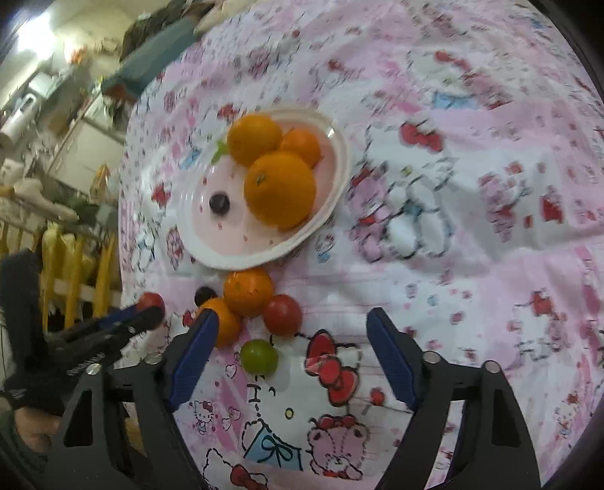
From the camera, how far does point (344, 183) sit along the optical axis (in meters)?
0.172

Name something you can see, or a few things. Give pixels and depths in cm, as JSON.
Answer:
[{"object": "green fruit", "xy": [259, 357], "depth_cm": 16.5}]

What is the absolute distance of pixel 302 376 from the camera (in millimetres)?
158

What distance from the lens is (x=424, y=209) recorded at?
0.150 meters

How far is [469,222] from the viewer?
0.133 metres

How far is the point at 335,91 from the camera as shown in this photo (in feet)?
0.759

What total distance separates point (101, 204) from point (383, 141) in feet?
7.141

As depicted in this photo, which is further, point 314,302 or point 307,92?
point 307,92

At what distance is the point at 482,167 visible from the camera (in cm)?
12.9

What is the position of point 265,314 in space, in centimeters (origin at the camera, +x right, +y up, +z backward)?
(-2.1, -4.9, -17.3)

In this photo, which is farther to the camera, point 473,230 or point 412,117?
point 412,117

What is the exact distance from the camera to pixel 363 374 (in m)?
0.139

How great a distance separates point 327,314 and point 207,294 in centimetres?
12.0

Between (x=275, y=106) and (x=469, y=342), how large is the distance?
0.300 metres

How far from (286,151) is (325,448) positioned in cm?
24.8

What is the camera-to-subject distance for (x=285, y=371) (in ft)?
0.546

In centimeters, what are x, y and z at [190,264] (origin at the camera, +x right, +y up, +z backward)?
(-11.6, -1.6, -24.6)
